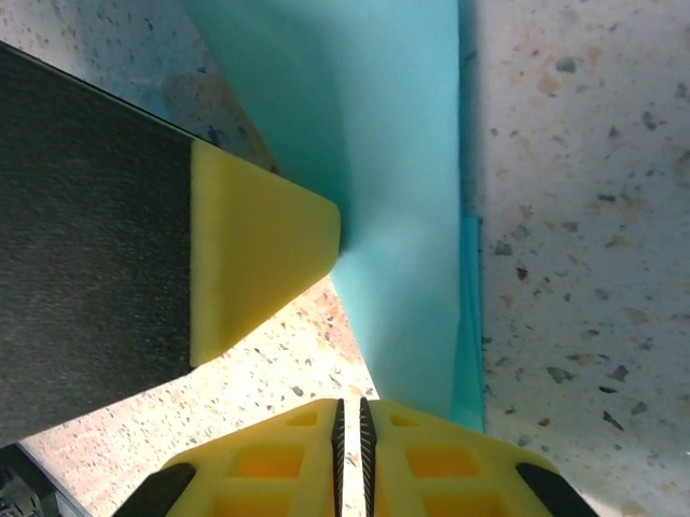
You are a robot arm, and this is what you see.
depth from camera for the paper at pixel (388, 162)
In inches, please.

3.4

how far away is the spot at pixel (289, 70) from the camera in this shot
In inches, please.

3.6

Not the pixel distance, the real one: how far is the paper at pixel (388, 162) from the spot at pixel (142, 450) in inches?

7.3

How far does the spot at pixel (574, 19) lie from the point of view of this shot in inches?

2.5

Let me know whether the spot at pixel (233, 31) is farther from the camera than 3 in.

yes

How far back from the lens is the spot at pixel (152, 277) in inches?

2.3

Between the spot at pixel (556, 292) and the spot at pixel (142, 450), which is nearer the lens?

spot at pixel (556, 292)

